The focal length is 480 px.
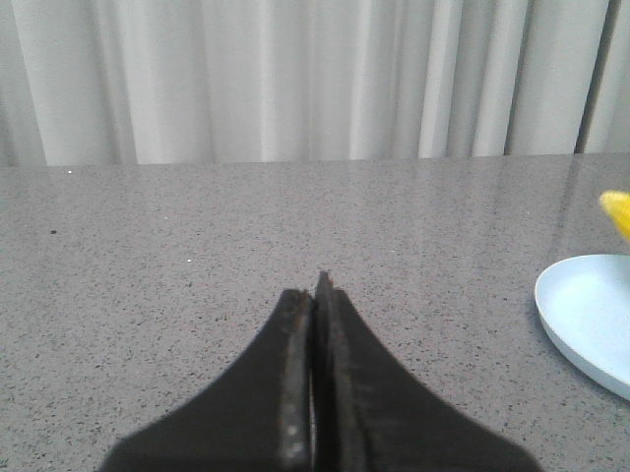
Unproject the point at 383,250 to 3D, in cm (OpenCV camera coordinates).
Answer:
(6.7, 3.6, 48.0)

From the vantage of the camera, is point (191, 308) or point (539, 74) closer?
point (191, 308)

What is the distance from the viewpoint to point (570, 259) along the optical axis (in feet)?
1.40

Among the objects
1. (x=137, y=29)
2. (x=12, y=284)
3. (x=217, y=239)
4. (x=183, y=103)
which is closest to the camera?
(x=12, y=284)

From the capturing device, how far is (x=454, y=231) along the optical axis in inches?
20.38

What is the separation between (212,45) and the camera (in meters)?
0.66

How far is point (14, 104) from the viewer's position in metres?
0.68

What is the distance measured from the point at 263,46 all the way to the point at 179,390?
0.48m

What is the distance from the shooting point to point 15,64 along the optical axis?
655 mm

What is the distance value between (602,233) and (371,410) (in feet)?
1.76

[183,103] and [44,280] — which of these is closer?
[44,280]

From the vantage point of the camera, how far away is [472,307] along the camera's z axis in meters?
0.40

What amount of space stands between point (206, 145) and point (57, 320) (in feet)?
1.27

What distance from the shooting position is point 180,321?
0.38 m

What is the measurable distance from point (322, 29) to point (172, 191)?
0.29 m

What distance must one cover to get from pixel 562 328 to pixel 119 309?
1.138 ft

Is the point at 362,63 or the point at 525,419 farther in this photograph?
the point at 362,63

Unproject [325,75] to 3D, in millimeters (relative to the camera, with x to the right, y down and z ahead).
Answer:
(13, -197, 683)

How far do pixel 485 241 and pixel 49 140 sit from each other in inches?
23.21

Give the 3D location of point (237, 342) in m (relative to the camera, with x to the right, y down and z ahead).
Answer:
(-0.058, 0.095, 0.358)

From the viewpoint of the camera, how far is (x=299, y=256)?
47.0cm

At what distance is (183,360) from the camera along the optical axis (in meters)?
0.34

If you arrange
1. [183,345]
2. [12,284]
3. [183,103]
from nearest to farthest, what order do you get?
1. [183,345]
2. [12,284]
3. [183,103]
